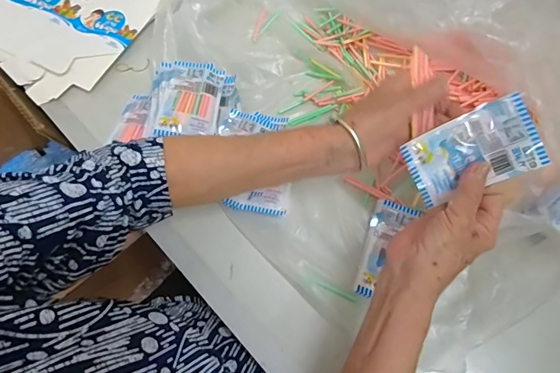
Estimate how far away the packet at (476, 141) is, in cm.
32.9
